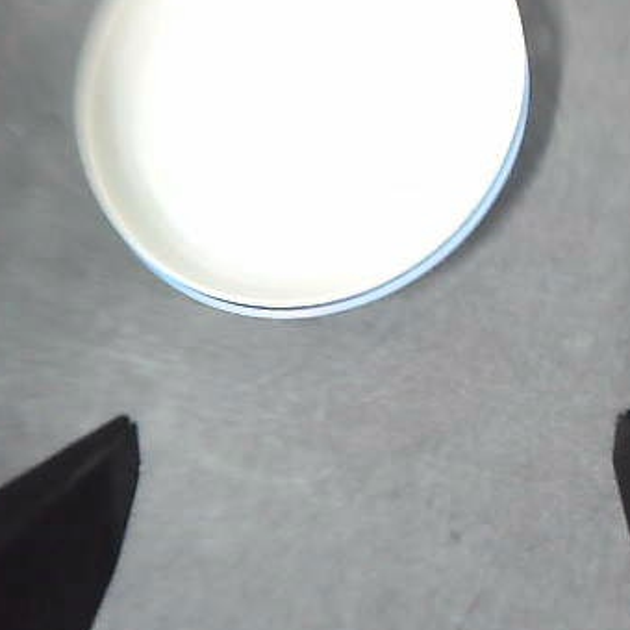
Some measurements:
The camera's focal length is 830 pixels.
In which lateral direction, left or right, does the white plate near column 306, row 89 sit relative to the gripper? Left, judging by the image.
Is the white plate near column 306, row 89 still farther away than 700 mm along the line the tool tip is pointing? No
